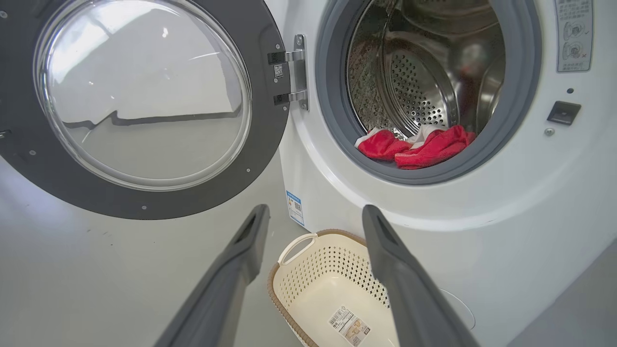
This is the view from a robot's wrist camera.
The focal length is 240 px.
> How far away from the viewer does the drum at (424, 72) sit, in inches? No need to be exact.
25 in.
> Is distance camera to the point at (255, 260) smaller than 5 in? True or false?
True.
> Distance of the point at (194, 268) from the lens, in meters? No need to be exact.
0.63 m.
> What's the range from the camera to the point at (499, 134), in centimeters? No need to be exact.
27 cm.
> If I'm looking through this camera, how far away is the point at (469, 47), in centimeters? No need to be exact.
53 cm.
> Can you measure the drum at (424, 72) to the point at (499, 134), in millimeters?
428 mm.
